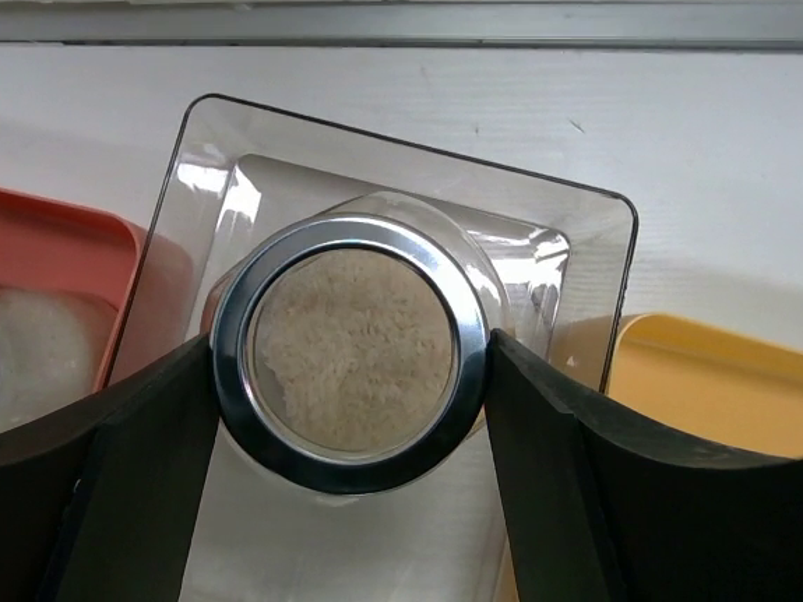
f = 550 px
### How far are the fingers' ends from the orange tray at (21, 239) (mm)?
180 millimetres

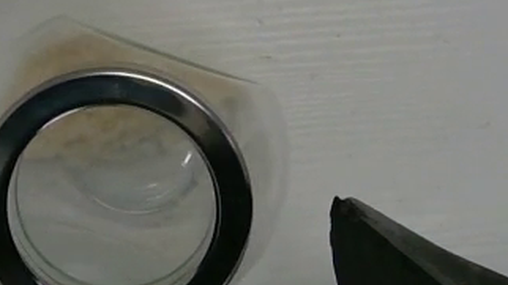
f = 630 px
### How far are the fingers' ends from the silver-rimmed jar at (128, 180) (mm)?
105 millimetres

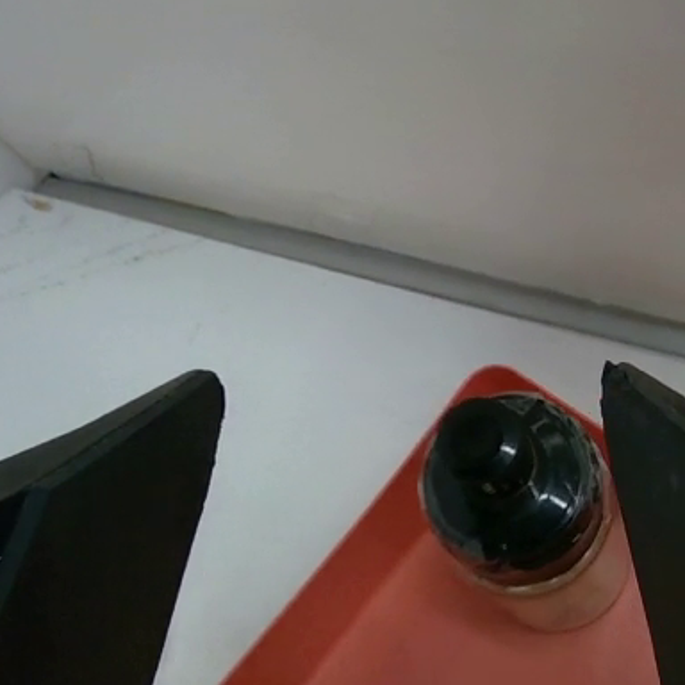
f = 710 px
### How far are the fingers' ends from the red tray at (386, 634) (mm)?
207 millimetres

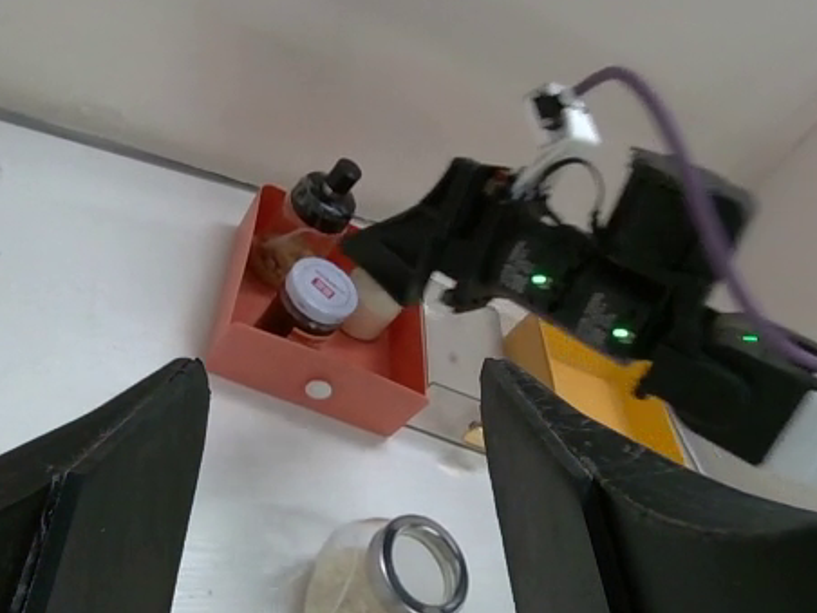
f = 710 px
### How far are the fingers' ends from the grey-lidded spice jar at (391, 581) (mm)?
318 millimetres

